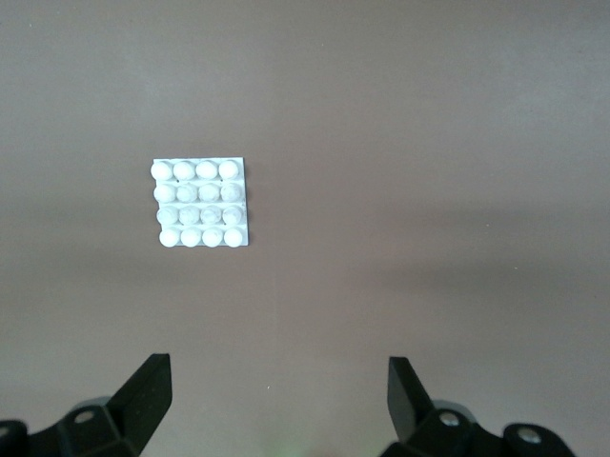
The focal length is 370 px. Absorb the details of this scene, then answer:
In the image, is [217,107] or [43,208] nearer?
[217,107]

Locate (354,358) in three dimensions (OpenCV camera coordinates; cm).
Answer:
(7.4, 20.5, 58.6)

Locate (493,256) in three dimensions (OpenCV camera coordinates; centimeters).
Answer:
(26.8, 3.8, 52.9)

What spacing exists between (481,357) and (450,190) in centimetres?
27.2

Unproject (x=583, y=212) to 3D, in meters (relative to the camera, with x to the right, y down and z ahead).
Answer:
(0.383, -0.024, 0.506)

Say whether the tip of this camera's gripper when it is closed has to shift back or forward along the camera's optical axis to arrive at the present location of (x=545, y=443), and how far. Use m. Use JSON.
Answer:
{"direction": "back", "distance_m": 0.072}

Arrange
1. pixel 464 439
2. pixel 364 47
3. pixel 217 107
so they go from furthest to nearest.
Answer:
pixel 217 107 → pixel 364 47 → pixel 464 439

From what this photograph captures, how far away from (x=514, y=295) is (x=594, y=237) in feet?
0.44

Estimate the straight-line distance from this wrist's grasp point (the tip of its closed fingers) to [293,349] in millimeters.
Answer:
445

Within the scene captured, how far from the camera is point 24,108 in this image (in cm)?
51.3

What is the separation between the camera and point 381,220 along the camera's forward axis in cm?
52.5

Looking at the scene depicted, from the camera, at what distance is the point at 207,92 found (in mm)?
494

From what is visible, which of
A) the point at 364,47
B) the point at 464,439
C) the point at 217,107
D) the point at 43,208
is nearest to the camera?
the point at 464,439

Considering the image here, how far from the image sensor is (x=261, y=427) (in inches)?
24.89

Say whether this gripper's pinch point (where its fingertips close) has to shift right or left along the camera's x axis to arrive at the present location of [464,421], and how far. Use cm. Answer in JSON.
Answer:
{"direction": "right", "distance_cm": 5.9}

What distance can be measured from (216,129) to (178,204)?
12.3 cm

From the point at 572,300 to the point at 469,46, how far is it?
1.289 ft

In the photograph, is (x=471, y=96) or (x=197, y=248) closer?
(x=471, y=96)

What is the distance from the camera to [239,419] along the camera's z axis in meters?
0.63

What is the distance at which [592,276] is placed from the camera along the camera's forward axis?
528 mm

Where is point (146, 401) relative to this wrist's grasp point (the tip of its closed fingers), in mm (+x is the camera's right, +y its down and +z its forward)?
(-48, 3, -31)

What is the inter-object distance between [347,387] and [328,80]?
470 mm

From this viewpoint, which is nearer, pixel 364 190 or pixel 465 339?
pixel 364 190

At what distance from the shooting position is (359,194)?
518 millimetres

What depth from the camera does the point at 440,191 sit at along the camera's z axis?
20.08 inches

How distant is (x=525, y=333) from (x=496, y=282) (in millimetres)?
100

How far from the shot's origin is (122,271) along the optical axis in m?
0.57
